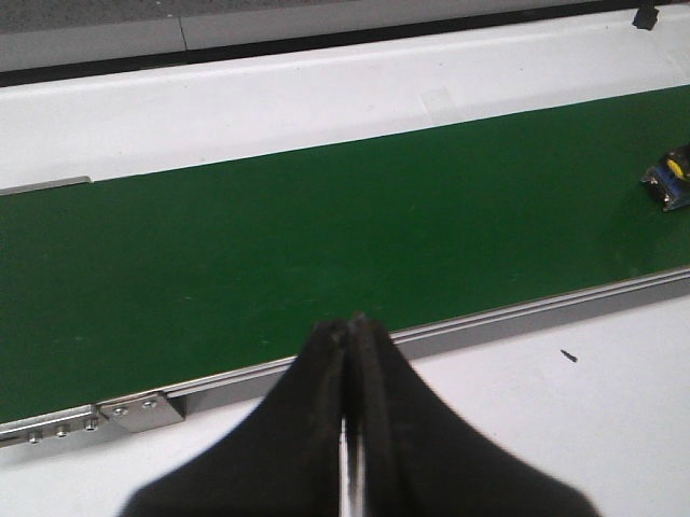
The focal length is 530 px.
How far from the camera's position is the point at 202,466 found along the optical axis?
65 mm

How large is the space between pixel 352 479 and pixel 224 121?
0.424m

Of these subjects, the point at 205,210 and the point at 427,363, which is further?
the point at 427,363

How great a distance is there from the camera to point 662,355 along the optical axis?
1.281 feet

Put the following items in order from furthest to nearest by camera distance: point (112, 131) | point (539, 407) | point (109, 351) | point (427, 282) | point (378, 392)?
point (112, 131)
point (539, 407)
point (427, 282)
point (109, 351)
point (378, 392)

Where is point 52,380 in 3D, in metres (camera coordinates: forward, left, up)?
(0.290, 0.160, -0.079)

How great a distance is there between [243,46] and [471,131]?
0.828ft

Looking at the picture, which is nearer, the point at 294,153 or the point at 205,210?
the point at 205,210

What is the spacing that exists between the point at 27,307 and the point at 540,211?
329 millimetres

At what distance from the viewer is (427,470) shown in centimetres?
6.5

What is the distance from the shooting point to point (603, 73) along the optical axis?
0.538m

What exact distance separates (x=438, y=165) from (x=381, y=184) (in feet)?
0.151

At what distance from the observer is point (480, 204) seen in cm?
36.7

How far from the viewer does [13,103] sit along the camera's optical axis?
0.470 m

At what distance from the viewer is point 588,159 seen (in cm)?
39.1

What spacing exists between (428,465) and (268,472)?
0.064 feet

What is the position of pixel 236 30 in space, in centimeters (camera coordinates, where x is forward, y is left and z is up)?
(49.8, 10.2, 19.1)

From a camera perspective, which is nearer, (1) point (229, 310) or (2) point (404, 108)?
(1) point (229, 310)

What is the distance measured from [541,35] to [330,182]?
340 millimetres

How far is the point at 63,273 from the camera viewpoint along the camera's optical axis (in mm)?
322

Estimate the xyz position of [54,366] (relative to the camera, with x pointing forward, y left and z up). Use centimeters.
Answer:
(29.4, 16.0, -7.3)

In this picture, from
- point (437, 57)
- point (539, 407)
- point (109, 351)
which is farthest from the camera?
point (437, 57)

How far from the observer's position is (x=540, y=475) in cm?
6.4
